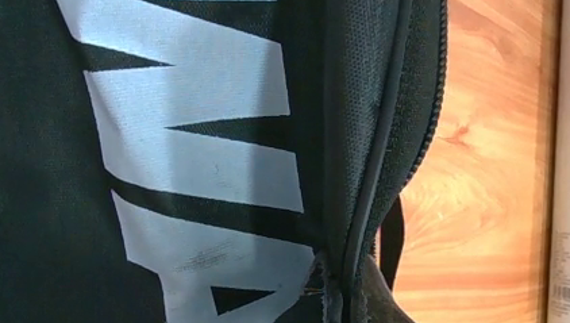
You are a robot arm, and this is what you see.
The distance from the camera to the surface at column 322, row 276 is 12.3 cm.
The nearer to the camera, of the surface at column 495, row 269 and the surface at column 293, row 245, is the surface at column 293, row 245.
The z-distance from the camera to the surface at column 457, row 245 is 30.0 cm.
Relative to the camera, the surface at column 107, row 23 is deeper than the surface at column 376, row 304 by 4.0 cm.
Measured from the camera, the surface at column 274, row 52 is 14.0 cm away.
